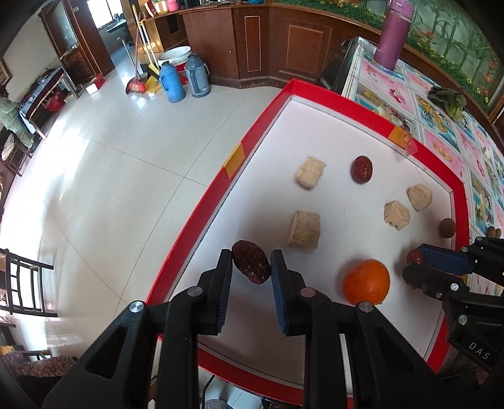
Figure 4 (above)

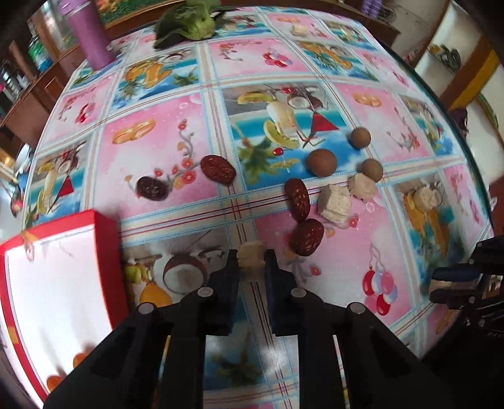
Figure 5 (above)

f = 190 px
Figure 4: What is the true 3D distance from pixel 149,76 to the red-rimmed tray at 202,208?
84.3 inches
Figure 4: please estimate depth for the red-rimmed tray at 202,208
5.0 inches
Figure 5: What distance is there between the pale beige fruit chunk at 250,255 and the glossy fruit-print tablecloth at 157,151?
5.0 inches
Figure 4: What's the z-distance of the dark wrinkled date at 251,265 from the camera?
4.4 inches
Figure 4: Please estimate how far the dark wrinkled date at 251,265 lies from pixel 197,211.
2.0 inches
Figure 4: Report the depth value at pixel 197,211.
4.9 inches
